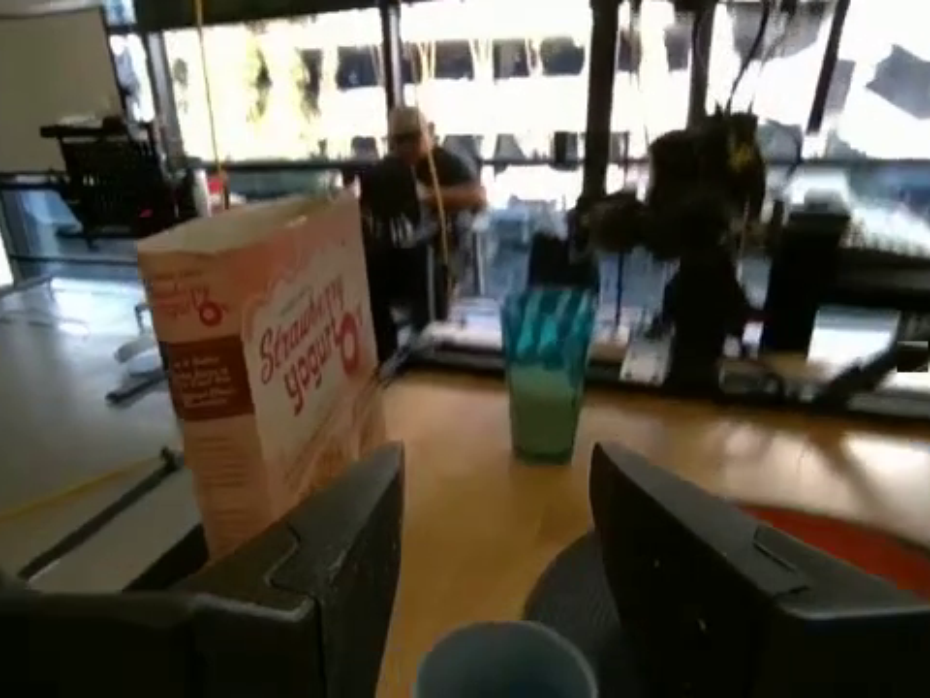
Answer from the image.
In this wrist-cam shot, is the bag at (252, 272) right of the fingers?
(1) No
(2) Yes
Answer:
(1) No
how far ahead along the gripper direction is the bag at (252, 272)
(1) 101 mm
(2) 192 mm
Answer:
(2) 192 mm
